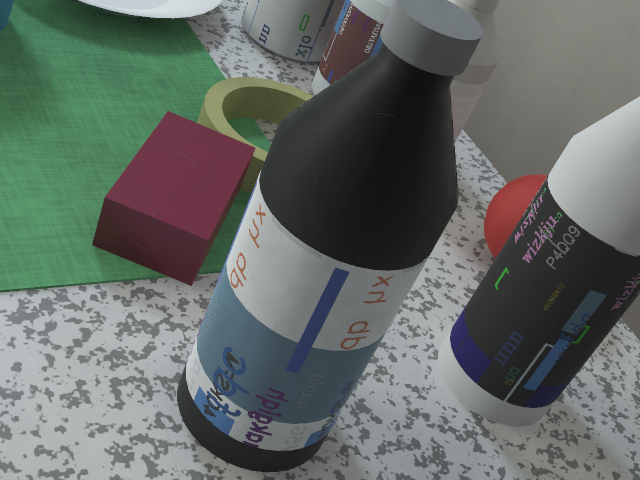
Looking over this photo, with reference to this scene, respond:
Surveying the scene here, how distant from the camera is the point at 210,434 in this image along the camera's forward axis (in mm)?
364

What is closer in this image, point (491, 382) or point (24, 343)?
point (24, 343)

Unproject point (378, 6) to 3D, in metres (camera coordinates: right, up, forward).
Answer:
(0.038, 0.152, 0.582)

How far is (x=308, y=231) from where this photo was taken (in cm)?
29.8

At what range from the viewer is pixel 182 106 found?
560 mm

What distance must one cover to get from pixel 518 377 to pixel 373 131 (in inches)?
7.38

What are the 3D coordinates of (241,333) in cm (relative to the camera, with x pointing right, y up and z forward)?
(-2.9, -3.5, 33.4)

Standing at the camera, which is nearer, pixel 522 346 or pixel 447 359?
pixel 522 346

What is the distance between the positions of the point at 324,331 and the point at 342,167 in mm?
65

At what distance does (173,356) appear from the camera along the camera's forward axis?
1.318ft

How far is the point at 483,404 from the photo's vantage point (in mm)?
439

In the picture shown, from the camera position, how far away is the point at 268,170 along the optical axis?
1.016 feet

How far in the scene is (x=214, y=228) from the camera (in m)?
0.430

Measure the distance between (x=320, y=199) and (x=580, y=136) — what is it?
0.500ft

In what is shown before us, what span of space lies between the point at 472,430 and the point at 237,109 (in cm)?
25.4

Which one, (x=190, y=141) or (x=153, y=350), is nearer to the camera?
(x=153, y=350)

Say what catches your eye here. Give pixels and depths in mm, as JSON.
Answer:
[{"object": "bottle", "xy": [330, 245], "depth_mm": 297}]

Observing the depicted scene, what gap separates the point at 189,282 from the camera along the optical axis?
0.438 m
